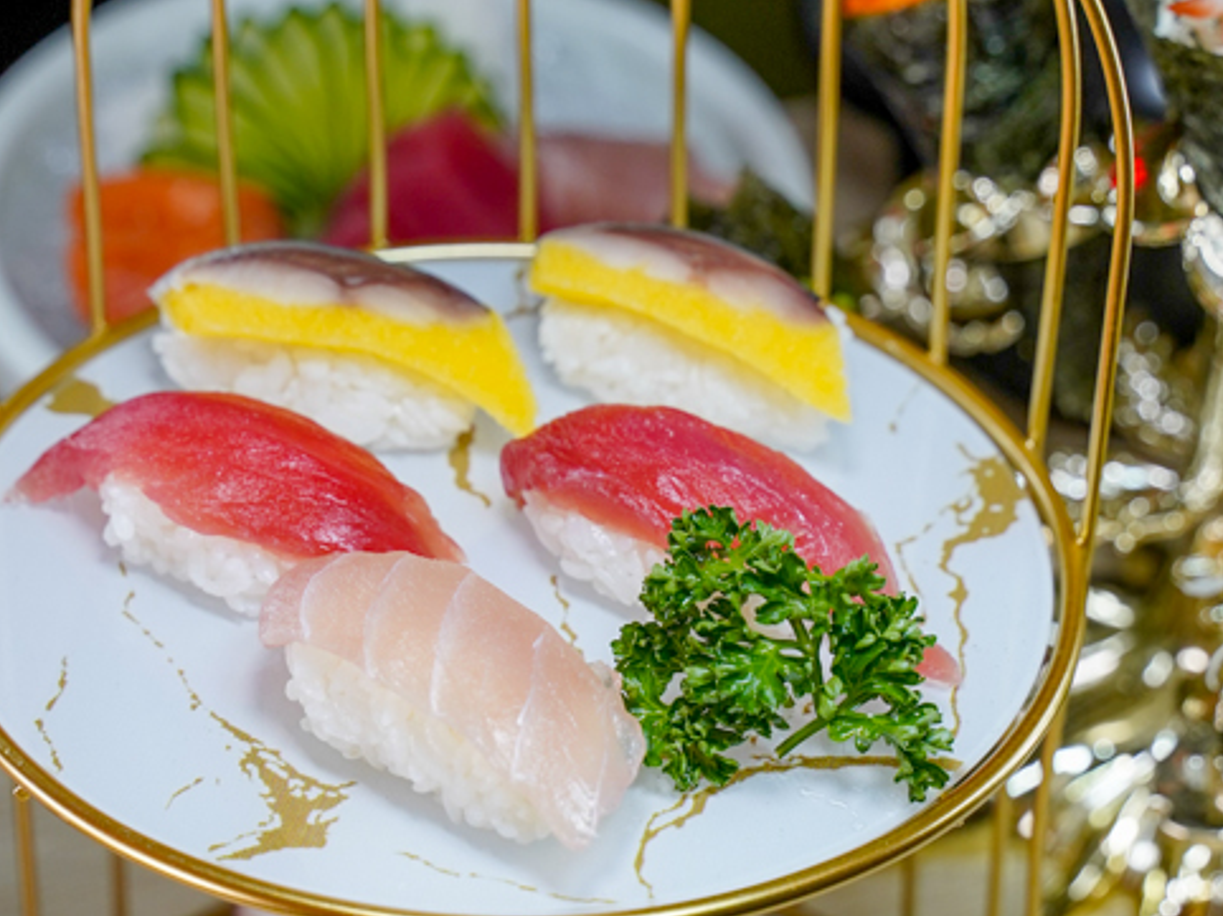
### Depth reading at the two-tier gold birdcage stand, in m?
0.690

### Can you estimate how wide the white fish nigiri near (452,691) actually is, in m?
0.035

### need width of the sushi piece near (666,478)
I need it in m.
0.035

